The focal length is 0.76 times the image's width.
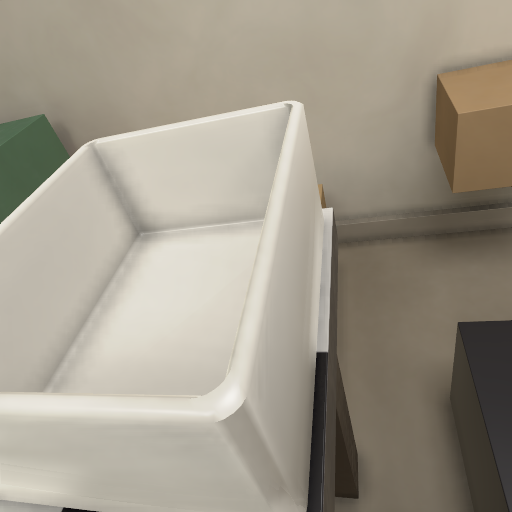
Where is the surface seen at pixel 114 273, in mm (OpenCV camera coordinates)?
(-184, 23, 514)

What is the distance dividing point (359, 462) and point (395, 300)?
52.4cm

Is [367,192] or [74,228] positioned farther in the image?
[367,192]

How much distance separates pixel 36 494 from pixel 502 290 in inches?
50.62

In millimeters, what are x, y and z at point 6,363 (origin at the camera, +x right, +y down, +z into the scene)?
(-225, 97, 356)

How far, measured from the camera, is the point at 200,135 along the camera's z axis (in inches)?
18.10

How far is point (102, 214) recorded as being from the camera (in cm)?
50.1

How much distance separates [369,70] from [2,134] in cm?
114.8

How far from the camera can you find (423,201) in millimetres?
1405

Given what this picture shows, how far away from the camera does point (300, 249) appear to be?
0.325 metres

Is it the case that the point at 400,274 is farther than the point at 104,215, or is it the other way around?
the point at 400,274

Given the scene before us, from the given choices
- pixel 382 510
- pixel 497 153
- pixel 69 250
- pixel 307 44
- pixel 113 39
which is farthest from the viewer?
pixel 113 39

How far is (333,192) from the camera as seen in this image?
144.0cm

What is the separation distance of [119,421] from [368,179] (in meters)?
1.331

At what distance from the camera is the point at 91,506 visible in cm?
29.4

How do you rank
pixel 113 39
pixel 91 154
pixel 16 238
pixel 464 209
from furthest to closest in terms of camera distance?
pixel 464 209, pixel 113 39, pixel 91 154, pixel 16 238

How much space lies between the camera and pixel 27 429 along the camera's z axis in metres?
0.207

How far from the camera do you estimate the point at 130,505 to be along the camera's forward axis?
0.275m

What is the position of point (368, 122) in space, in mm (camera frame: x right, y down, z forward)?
(356, -423, 1250)

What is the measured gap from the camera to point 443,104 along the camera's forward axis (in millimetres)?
1065

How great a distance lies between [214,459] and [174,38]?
1257mm

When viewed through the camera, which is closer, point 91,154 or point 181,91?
point 91,154

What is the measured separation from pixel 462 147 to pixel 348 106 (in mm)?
395
